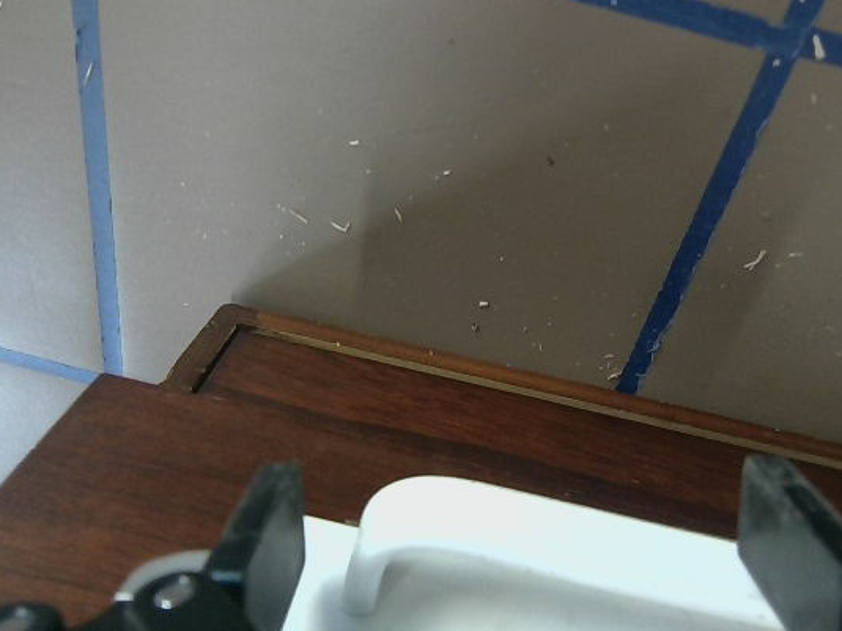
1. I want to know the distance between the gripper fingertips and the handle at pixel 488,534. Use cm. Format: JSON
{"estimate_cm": 2}
